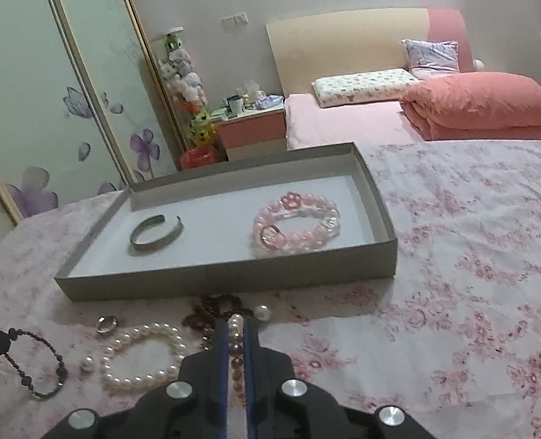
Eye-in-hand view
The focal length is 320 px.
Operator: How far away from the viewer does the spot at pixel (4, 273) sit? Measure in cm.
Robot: approx. 38.5 centimeters
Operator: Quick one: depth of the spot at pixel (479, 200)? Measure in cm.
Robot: approx. 28.2 centimeters
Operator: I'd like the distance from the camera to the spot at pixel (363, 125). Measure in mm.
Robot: approx. 1384 millimeters
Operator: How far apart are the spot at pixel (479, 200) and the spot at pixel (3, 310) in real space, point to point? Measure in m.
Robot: approx. 0.593 meters
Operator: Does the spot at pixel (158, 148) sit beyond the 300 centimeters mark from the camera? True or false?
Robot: false
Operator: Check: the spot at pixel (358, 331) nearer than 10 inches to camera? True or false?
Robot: true
